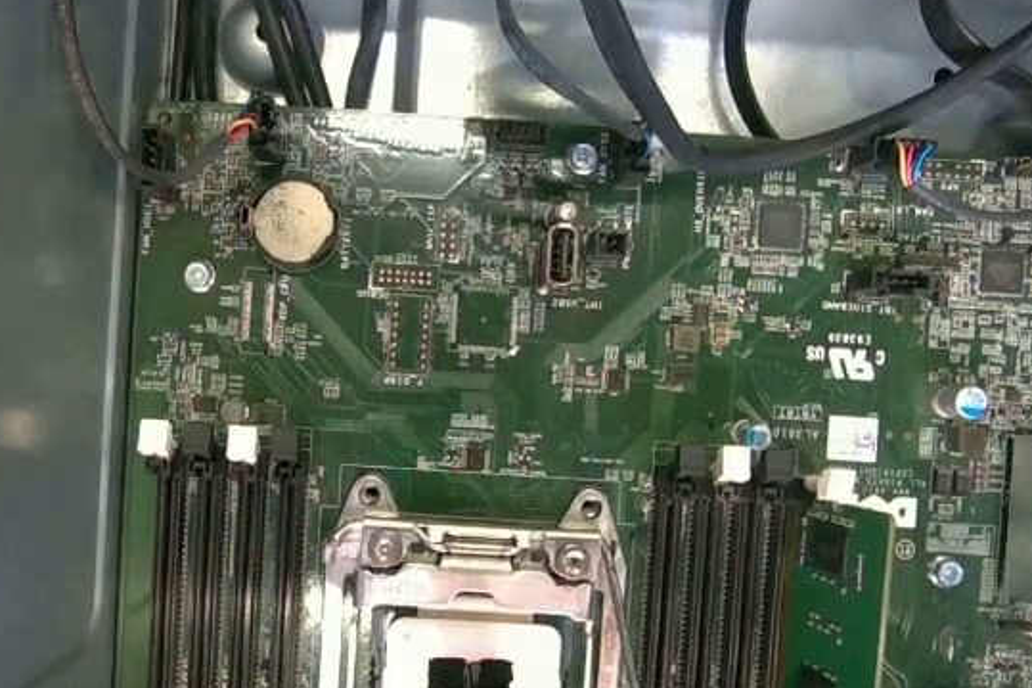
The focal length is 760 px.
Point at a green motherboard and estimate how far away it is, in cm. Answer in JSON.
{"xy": [512, 313], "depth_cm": 19.2}
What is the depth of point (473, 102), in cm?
20.4
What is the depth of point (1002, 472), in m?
0.193
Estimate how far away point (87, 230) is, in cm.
17.0
